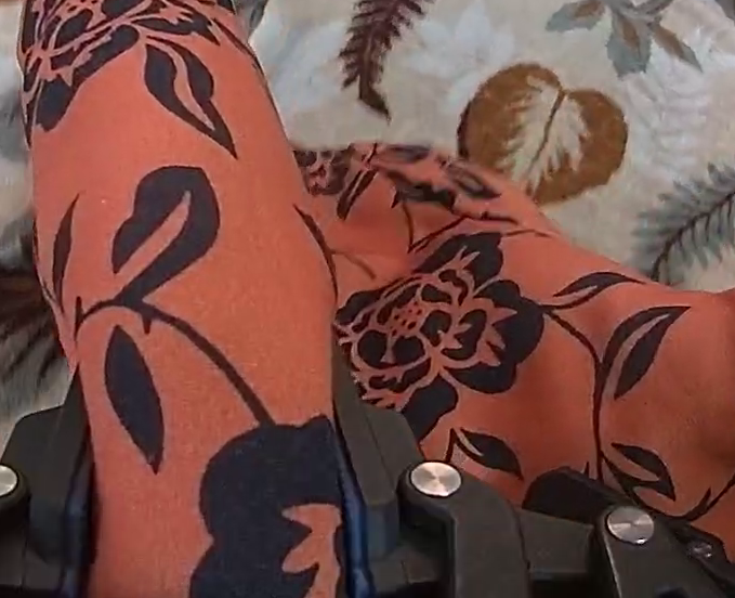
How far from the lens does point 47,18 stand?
14.6cm

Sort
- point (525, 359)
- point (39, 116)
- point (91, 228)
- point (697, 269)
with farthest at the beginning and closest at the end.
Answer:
point (697, 269)
point (525, 359)
point (39, 116)
point (91, 228)

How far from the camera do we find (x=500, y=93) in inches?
16.40

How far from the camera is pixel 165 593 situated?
77 mm

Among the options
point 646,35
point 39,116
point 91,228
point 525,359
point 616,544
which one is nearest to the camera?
point 616,544

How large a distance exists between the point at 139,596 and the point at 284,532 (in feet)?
0.067

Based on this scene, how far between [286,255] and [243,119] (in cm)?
3.7

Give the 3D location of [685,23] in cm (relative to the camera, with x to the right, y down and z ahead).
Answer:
(30.2, -22.5, 51.5)

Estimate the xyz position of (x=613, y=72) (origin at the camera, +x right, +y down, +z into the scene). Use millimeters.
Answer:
(193, -159, 458)

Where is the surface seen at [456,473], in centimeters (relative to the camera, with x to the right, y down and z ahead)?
(1.3, 2.5, 9.3)

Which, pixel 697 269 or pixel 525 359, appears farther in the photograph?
pixel 697 269

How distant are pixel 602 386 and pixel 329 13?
1.092 feet

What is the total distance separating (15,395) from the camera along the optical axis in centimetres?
23.8

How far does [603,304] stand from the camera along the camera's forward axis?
17.4 cm

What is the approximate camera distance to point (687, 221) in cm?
39.7

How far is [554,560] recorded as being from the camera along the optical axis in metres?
0.082

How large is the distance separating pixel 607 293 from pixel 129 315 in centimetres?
12.9

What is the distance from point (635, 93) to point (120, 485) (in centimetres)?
47.0

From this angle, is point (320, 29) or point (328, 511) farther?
point (320, 29)

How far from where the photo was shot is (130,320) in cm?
9.4

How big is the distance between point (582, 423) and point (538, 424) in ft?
0.040

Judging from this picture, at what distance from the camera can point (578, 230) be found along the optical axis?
1.212 ft

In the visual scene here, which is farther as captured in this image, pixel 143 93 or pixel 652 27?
pixel 652 27
